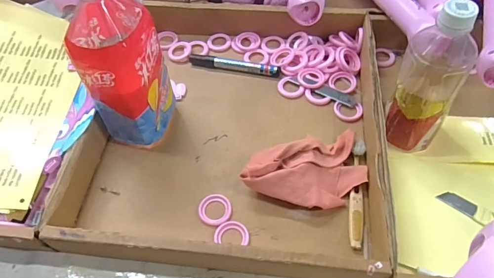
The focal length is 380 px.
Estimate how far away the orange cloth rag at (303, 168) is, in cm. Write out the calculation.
Endpoints: (246, 186), (366, 166)
Actual size ≈ 14.0 cm
Size in the image = √((366 - 246)² + (186 - 166)²) = 122 px
Depth = focal length × actual size / size in the image = 380 × 14.0 / 122 = 43.6 cm
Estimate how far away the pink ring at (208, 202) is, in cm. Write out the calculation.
Endpoints: (197, 210), (232, 210)
Actual size ≈ 4.0 cm
Size in the image = 232 - 197 = 35 px
Depth = focal length × actual size / size in the image = 380 × 4.0 / 35 = 43.4 cm
